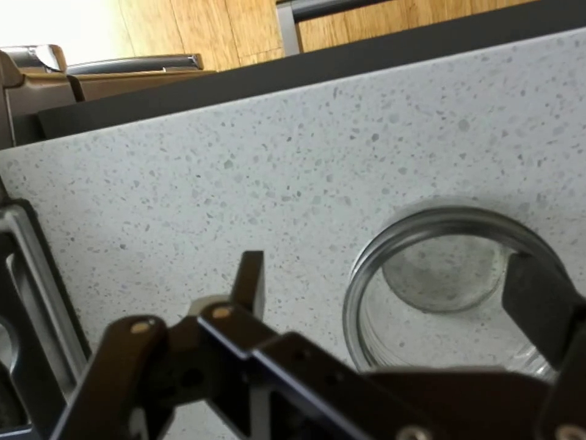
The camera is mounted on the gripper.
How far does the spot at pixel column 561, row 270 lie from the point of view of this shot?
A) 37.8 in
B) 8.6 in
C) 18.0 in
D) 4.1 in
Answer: B
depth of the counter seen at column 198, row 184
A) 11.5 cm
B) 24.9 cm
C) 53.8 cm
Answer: B
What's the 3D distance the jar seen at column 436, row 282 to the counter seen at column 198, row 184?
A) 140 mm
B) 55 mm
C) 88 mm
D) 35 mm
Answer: A
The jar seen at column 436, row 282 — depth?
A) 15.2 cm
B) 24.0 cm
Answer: B
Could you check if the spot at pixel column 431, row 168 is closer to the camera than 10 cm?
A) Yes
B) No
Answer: B
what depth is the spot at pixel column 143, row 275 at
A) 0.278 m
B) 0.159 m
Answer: A
